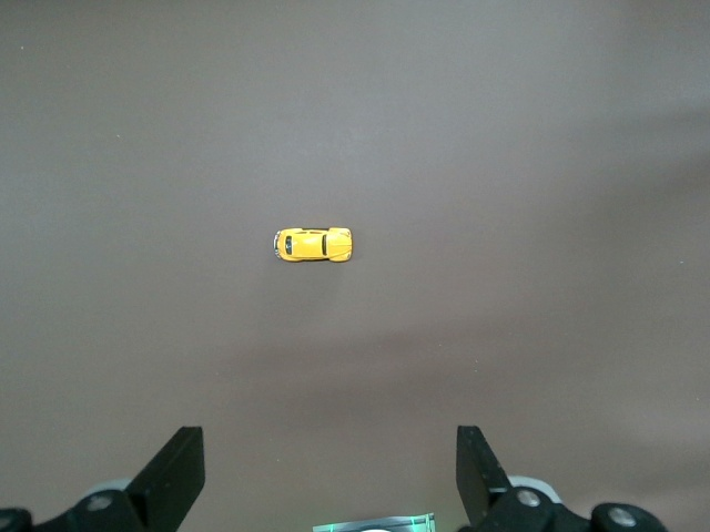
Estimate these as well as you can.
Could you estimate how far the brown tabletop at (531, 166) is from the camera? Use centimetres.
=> 61.6
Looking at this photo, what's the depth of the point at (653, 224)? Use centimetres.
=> 62.8
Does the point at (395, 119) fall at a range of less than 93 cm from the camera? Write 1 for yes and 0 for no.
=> 1
